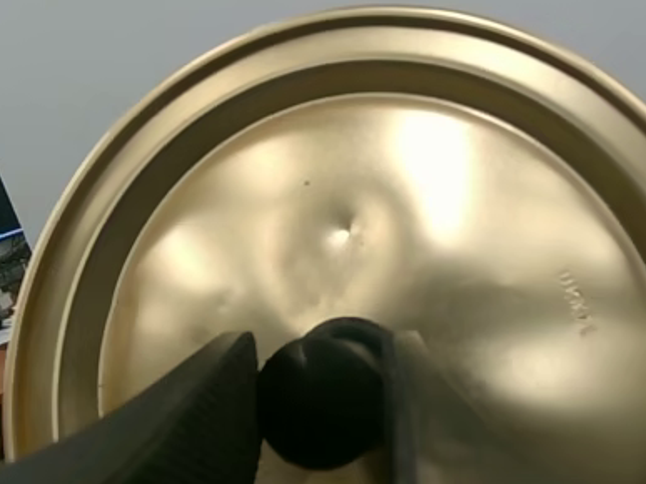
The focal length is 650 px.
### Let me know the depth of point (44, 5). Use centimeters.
58.4

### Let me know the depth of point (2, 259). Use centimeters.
353.5

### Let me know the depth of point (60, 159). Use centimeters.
61.4

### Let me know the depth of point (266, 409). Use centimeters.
12.7

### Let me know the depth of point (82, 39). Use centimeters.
58.1

